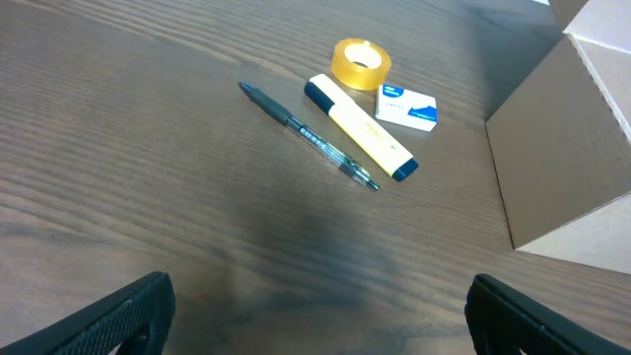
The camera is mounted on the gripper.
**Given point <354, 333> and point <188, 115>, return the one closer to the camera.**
point <354, 333>

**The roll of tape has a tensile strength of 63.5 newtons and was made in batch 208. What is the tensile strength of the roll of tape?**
The roll of tape has a tensile strength of 63.5 newtons.

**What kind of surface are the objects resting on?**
They are resting on a surface with a wood-grain look.

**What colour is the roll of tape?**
The roll of tape is yellow.

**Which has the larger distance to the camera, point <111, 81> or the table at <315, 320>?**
point <111, 81>

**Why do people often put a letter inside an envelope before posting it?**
An envelope keeps the letter private and protects it on its way.

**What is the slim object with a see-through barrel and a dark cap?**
It is a pen.

